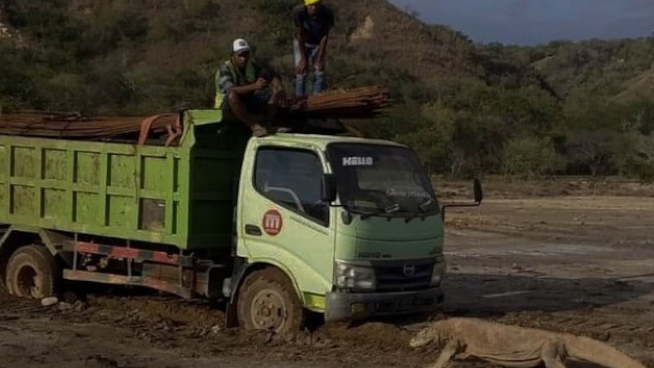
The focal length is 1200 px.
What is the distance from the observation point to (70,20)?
75.0 meters

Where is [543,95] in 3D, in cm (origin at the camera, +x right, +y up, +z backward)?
(1377, 558, -7596)

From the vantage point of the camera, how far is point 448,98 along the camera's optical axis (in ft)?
220

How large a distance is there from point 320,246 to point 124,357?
2119 mm

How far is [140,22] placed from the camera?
3079 inches

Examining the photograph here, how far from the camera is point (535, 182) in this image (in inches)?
1978

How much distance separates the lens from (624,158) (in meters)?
57.3

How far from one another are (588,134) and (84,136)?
166ft

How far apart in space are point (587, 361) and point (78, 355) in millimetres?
4617

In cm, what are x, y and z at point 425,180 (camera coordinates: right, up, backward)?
(102, 4, -1237)

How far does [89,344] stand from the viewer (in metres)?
11.7

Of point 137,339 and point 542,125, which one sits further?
point 542,125

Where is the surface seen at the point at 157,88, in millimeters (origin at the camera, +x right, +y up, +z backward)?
(-7983, 4486, -56443)

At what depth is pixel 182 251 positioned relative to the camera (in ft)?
40.7

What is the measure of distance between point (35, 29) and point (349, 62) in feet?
61.5

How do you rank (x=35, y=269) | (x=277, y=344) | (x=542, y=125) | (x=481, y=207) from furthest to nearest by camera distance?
(x=542, y=125)
(x=481, y=207)
(x=35, y=269)
(x=277, y=344)

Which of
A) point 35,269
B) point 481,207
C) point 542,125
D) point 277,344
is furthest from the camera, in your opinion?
point 542,125

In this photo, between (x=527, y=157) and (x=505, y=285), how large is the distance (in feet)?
127

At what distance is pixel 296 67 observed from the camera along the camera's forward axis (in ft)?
48.2

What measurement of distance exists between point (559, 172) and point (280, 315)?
47.2m

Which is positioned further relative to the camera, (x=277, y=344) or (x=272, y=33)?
(x=272, y=33)

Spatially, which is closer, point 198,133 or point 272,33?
point 198,133

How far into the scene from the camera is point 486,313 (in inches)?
550
